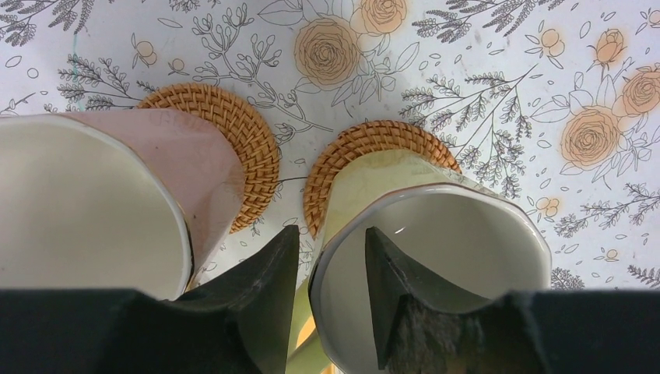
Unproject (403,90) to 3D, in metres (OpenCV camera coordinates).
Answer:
(0.044, -0.062, 0.209)

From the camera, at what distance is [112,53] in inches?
7.79

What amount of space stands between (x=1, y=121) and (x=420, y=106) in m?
0.193

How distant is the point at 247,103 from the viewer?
204 millimetres

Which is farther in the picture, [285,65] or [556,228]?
[556,228]

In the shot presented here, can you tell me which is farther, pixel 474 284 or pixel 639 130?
pixel 639 130

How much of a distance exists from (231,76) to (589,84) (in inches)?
8.86

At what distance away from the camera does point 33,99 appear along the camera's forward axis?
0.668 feet

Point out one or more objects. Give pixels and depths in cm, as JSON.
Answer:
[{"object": "pink mug", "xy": [86, 202], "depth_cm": 15.1}]

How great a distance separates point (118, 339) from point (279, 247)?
80mm

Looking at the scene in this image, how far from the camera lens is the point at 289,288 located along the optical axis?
11.5cm

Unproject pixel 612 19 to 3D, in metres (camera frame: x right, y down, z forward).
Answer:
(0.169, -0.103, 0.202)

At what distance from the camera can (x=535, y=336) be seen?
3.1 centimetres

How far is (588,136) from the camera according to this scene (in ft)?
0.726

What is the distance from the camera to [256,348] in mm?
69

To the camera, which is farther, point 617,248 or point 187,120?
point 617,248

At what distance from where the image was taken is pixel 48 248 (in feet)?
0.432

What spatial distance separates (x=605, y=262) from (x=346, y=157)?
21.2 cm
